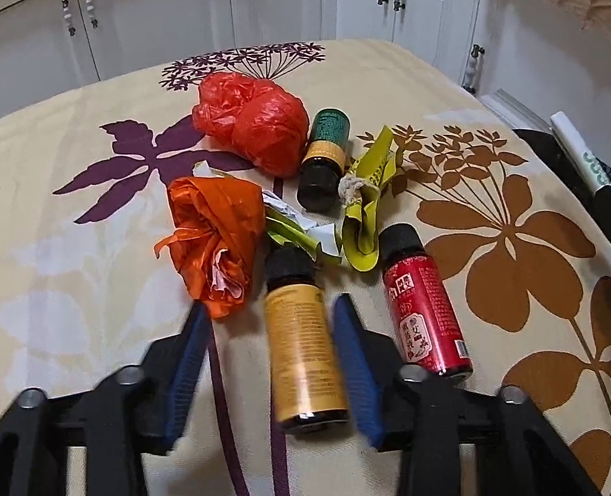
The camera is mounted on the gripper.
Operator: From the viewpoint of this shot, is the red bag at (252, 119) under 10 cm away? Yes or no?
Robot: No
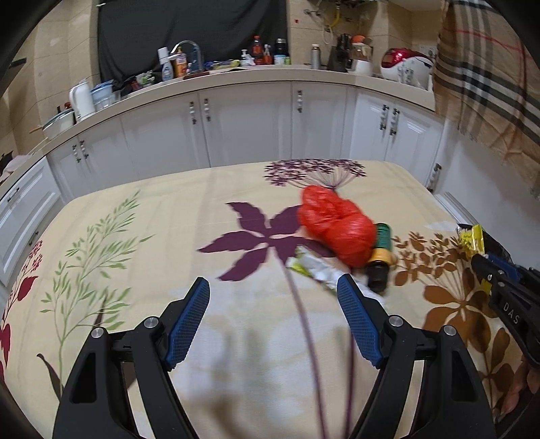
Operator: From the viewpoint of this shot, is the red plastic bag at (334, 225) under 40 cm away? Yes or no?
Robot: Yes
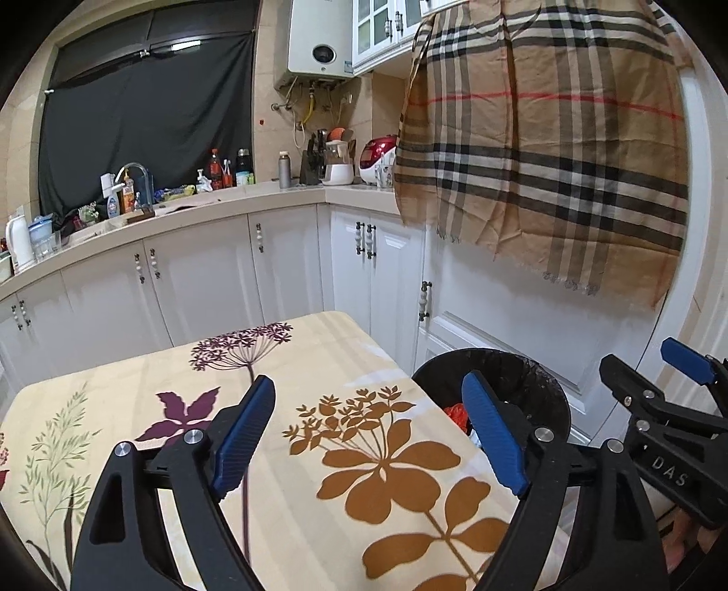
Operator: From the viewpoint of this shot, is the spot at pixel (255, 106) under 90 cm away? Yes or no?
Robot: No
